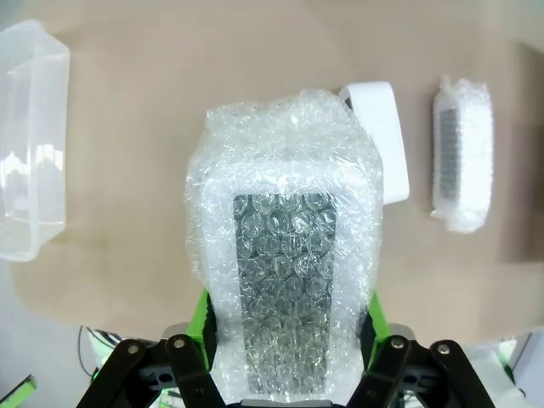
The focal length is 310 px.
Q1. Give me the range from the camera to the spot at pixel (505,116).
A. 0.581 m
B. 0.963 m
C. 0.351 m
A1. C

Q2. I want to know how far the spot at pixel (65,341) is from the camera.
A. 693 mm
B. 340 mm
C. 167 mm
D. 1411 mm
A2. D

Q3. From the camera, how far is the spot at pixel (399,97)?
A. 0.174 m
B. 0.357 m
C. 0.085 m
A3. B

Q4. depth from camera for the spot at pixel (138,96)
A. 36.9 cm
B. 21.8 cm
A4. A

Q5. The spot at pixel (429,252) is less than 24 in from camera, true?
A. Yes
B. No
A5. A

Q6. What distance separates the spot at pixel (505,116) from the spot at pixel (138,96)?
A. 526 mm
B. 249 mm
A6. A

